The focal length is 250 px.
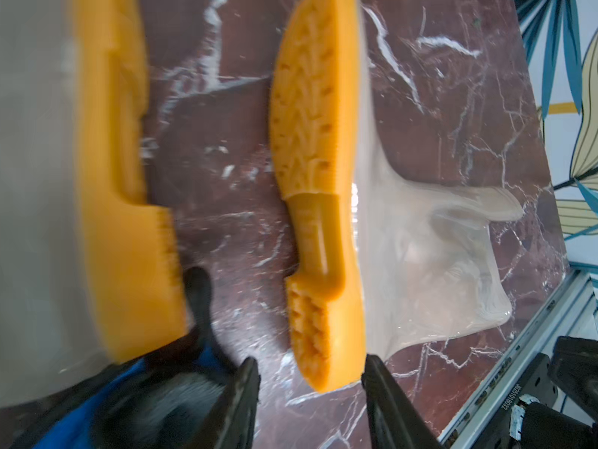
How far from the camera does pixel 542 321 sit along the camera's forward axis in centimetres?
36.9

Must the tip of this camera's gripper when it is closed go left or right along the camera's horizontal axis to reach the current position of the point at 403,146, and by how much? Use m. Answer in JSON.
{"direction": "right", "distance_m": 0.105}

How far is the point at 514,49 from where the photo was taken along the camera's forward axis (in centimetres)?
36.3

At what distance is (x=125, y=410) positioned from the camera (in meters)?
0.123

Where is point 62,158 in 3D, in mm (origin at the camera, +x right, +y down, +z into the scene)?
(-85, -22, 94)

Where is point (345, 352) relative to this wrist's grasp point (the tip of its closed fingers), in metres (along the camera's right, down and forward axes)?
(0.023, 0.021, 0.052)

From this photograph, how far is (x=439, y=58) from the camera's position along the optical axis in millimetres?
287

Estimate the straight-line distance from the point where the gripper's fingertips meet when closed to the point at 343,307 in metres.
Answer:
0.054

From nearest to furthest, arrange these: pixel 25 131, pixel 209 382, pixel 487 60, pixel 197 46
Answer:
pixel 25 131
pixel 209 382
pixel 197 46
pixel 487 60

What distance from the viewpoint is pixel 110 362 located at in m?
0.113

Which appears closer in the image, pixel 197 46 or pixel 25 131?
pixel 25 131

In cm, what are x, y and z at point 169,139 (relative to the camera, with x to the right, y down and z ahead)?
(-8.4, -5.2, 16.8)

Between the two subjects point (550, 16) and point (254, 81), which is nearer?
point (254, 81)

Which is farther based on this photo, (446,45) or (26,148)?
(446,45)

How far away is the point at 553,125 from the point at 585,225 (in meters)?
0.178

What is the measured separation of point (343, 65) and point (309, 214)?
7.8 cm

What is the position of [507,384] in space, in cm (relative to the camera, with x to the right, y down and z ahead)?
(27.7, 19.8, 32.0)

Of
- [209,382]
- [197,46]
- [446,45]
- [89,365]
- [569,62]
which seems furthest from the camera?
[569,62]

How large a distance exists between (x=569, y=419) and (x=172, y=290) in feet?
1.467

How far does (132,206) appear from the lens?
0.343ft

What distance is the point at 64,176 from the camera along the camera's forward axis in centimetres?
9.4

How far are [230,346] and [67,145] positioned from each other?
5.56 inches

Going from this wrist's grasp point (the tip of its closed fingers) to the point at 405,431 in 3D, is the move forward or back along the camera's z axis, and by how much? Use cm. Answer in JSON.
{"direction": "back", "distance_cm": 3.6}

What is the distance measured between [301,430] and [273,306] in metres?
0.096

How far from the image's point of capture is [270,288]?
19.3 cm

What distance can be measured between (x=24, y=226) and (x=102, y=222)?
0.88 inches

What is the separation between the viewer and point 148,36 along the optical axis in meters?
0.165
